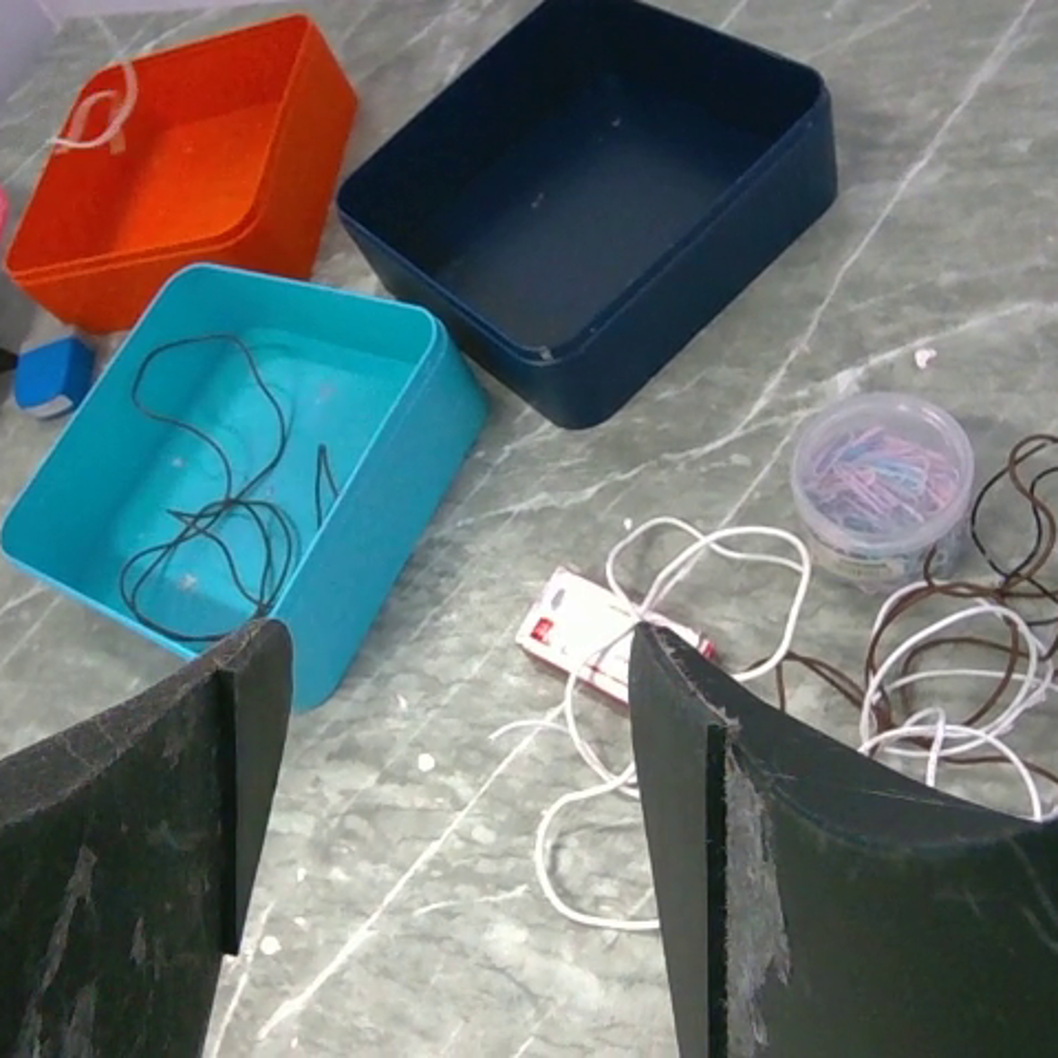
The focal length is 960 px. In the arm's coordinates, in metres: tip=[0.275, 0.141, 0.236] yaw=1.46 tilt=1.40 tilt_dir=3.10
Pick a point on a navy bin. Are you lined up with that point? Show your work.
Navy bin: pixel (605, 177)
Going straight down, the gripper lands at: (700, 882)
Offset right in the picture ≈ -0.014 m
Offset up in the picture ≈ 0.357 m
Picture right, in the arm's axes = (cos(yaw), sin(yaw)) = (cos(1.46), sin(1.46)) = (0.111, 0.994)
Picture up, in the arm's axes = (-sin(yaw), cos(yaw)) = (-0.994, 0.111)
Move = offset right × picture right + offset up × picture up = -0.014 × (0.111, 0.994) + 0.357 × (-0.994, 0.111) = (-0.356, 0.026) m
Goal = tip + move = (0.275, 0.141) + (-0.356, 0.026) = (-0.081, 0.167) m
Length of the move = √((-0.356)² + 0.026²) = 0.357 m
Lined up (within 0.02 m)? 0.357 ≥ 0.02, so no
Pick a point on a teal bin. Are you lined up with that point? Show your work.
Teal bin: pixel (228, 501)
Going straight down, the gripper lands at: (700, 882)
Offset right in the picture ≈ -0.219 m
Offset up in the picture ≈ 0.194 m
Picture right, in the arm's axes = (cos(yaw), sin(yaw)) = (cos(1.46), sin(1.46)) = (0.111, 0.994)
Picture up, in the arm's axes = (-sin(yaw), cos(yaw)) = (-0.994, 0.111)
Move = offset right × picture right + offset up × picture up = -0.219 × (0.111, 0.994) + 0.194 × (-0.994, 0.111) = (-0.217, -0.196) m
Goal = tip + move = (0.275, 0.141) + (-0.217, -0.196) = (0.058, -0.055) m
Length of the move = √((-0.217)² + (-0.196)²) = 0.292 m
Lined up (within 0.02 m)? 0.292 ≥ 0.02, so no
